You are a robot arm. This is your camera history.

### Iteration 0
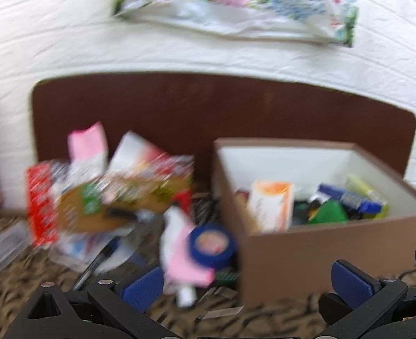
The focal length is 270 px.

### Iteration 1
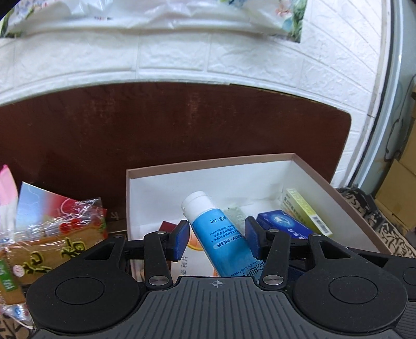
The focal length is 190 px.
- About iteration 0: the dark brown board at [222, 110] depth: 47.5 centimetres.
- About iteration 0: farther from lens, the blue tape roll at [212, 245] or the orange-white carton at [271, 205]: The orange-white carton.
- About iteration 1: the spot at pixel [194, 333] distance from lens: 3.8 centimetres.
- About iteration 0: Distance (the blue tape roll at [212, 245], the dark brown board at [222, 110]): 26.3 centimetres.
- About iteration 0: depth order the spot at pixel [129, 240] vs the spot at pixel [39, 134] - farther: The spot at pixel [39, 134].
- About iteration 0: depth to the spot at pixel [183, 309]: 28.2 centimetres.
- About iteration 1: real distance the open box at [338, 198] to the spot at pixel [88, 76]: 41.9 centimetres.
